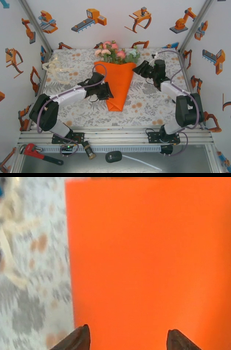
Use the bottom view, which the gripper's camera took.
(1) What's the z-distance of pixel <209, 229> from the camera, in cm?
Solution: 24 centimeters
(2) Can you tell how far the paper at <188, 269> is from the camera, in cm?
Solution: 24 centimeters
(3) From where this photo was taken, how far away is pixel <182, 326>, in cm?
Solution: 24 centimeters
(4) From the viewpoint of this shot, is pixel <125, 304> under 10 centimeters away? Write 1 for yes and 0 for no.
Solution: 0
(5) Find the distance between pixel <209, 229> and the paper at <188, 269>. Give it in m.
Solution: 0.04 meters
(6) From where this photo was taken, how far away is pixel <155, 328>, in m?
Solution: 0.27 meters
